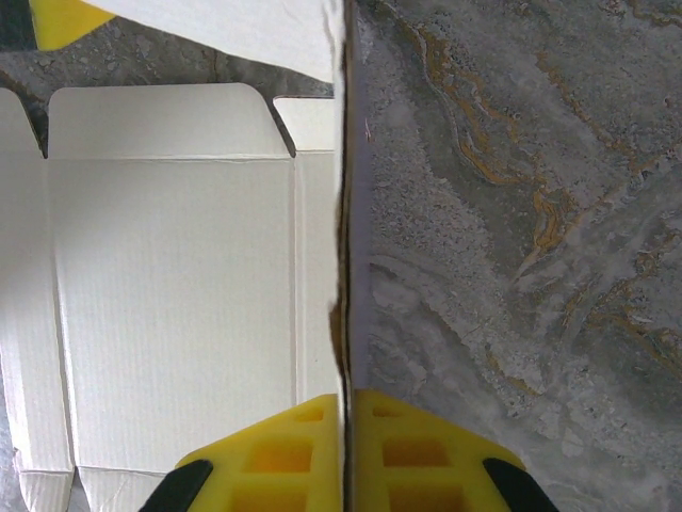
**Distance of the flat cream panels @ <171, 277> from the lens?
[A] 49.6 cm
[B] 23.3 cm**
B

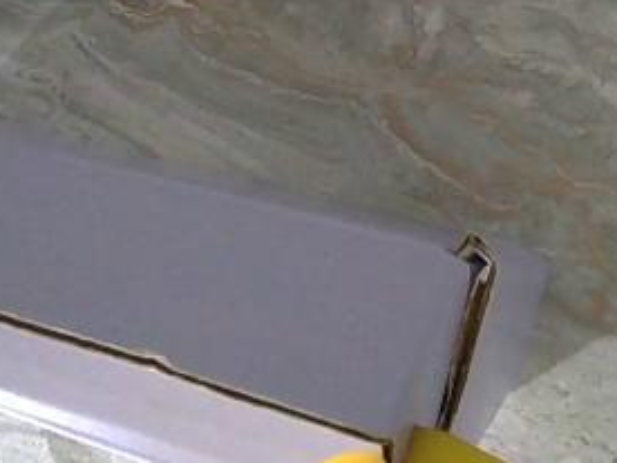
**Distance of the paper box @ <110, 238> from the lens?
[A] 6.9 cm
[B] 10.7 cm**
B

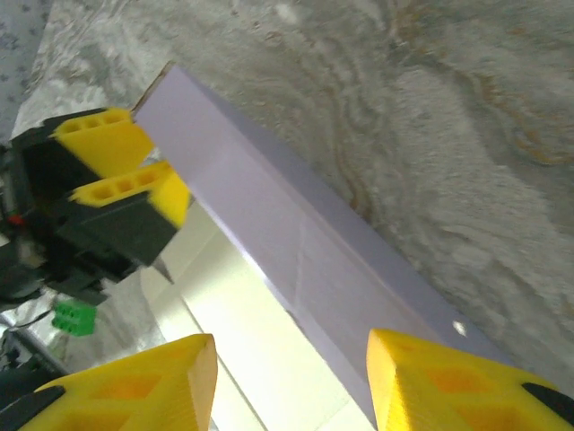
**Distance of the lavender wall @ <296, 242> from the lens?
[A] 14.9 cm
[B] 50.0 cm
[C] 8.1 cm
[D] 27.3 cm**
A

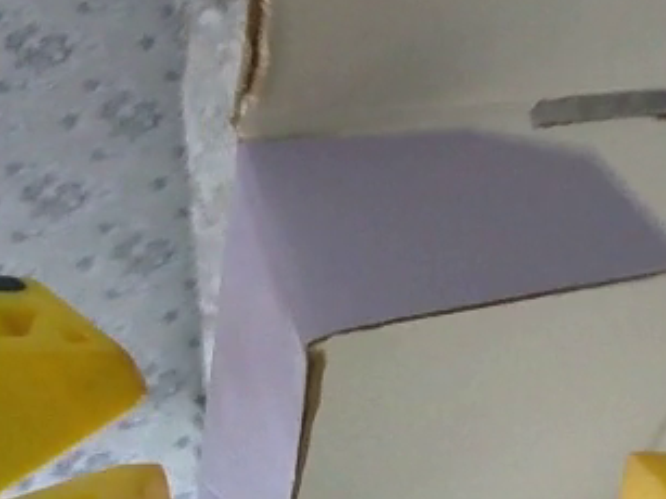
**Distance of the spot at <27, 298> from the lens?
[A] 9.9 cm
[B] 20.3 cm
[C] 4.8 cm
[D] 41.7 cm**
B

